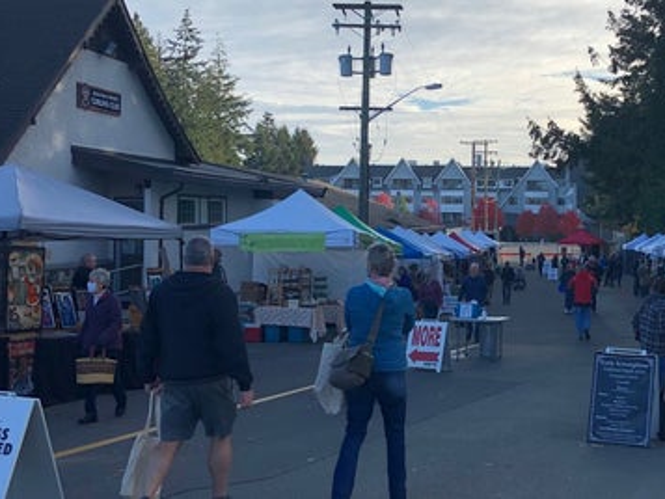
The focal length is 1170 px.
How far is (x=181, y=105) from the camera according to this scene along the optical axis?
61.0 meters

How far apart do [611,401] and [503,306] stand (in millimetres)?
27048

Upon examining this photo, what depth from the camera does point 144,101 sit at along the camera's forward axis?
28.2 m

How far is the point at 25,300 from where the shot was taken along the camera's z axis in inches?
566

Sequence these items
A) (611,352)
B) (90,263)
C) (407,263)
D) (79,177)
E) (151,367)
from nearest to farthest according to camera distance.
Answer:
(151,367)
(611,352)
(90,263)
(79,177)
(407,263)

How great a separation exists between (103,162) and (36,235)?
996cm

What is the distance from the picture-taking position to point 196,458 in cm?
983

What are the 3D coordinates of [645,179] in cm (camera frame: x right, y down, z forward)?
(1150, -257, 4227)

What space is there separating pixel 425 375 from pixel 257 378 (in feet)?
7.98

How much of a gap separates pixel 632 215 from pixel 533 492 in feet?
160

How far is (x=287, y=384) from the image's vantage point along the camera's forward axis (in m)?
15.3

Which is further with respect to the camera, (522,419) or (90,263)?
(90,263)

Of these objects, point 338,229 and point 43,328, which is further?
point 338,229

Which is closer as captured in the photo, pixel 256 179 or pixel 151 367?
pixel 151 367

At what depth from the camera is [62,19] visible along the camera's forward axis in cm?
2606

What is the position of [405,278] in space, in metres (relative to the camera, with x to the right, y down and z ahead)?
(1.47, 0.58, 23.56)

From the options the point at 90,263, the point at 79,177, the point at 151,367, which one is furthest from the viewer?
the point at 79,177

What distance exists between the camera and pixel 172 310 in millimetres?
7054

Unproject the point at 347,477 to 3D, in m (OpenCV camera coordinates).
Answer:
(0.09, 1.42, 7.29)

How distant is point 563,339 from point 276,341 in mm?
5927

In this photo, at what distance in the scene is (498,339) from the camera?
19502mm

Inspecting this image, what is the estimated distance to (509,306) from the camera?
37.7 metres

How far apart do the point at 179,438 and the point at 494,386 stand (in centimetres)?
877
